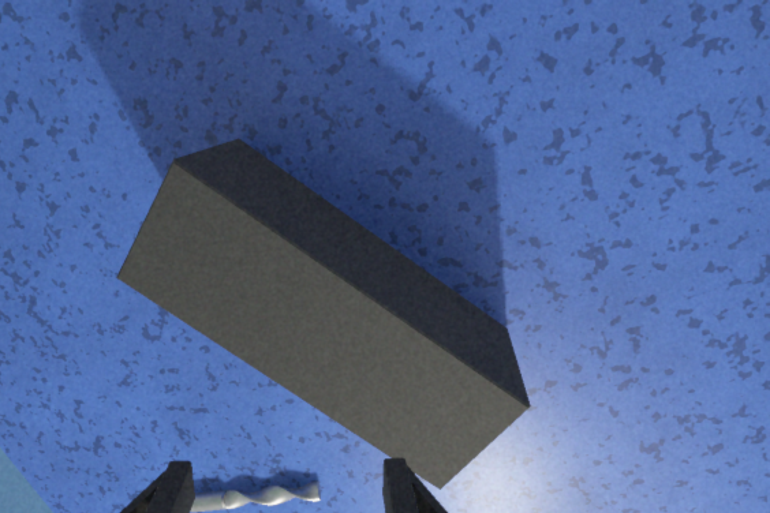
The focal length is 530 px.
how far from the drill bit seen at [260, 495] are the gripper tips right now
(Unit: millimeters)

~216 mm.

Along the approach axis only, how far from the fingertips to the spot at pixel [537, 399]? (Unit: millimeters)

~140 mm.

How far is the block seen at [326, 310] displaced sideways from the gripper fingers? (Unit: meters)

Right 0.011 m.

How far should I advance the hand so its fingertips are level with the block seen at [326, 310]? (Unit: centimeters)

~7.7 cm.

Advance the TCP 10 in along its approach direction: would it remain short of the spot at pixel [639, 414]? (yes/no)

No.

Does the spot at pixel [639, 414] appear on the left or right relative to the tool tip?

Right.

